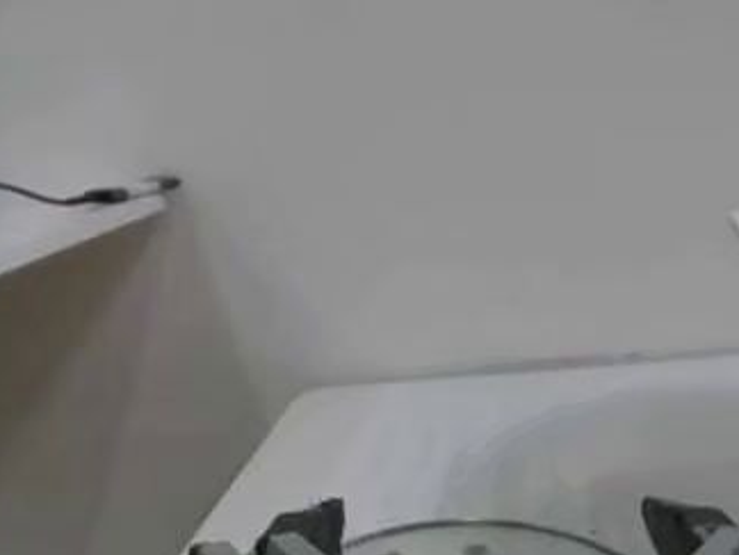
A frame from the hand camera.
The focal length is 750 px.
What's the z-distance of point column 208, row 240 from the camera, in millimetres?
Approximately 760 millimetres.
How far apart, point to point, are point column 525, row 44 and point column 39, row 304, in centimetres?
Approximately 55.6 centimetres.
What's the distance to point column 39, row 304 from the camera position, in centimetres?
Approximately 82.3 centimetres.
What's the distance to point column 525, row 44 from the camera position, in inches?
Approximately 25.2 inches.
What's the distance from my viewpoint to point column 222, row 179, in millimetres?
Approximately 741 millimetres.
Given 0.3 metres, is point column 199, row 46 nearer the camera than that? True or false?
False.
